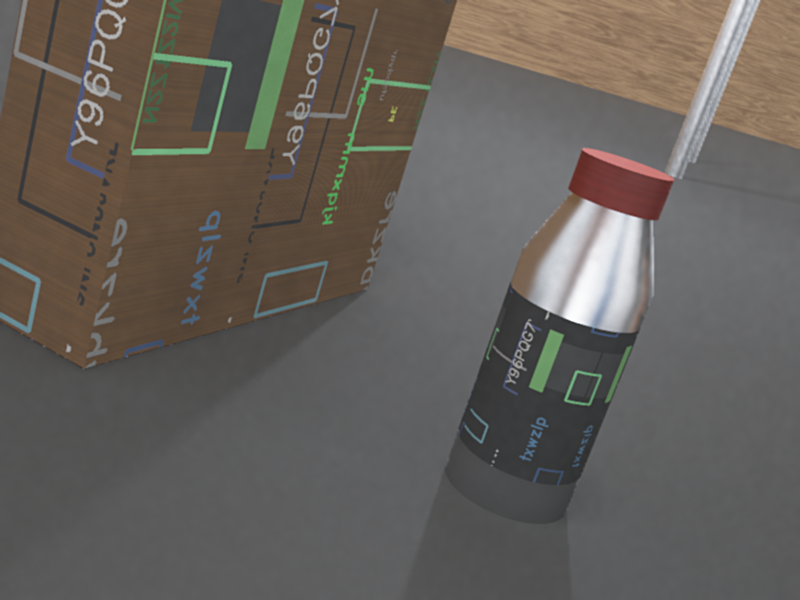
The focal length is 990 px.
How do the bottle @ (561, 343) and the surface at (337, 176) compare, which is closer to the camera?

the bottle @ (561, 343)

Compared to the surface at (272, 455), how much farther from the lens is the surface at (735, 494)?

0.085 m

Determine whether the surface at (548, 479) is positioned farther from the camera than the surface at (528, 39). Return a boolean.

false

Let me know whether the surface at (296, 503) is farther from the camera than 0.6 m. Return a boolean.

false

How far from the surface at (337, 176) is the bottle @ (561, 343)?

0.162 m

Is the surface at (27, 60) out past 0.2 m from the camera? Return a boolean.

true

